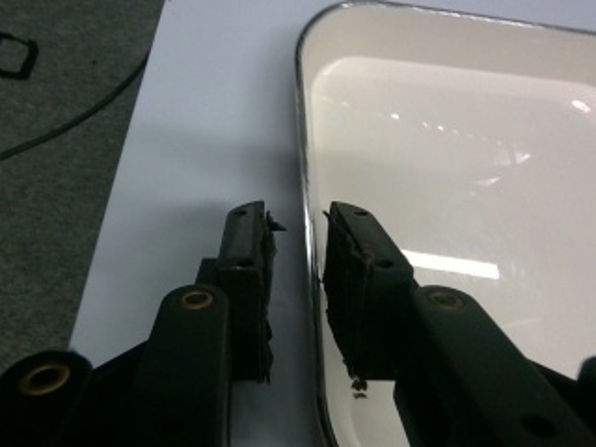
### How far is pixel (269, 66) from where the picture was taken? Roughly is fine.
Pixel (269, 66) sits about 6 inches away.

### Depth to the plate @ (470, 187), please. Roughly is fine.
6 inches from the camera.

### What's the 3D distance pixel (269, 66) to the plate @ (470, 187)? Roughly is fine.
It's about 3 inches.

### Answer this for the image: pixel (457, 323) closer to the camera than pixel (485, 196)? (Y/N)
Y

### Which one is closer up, pixel (4, 257) or pixel (341, 25)?
That would be pixel (341, 25).

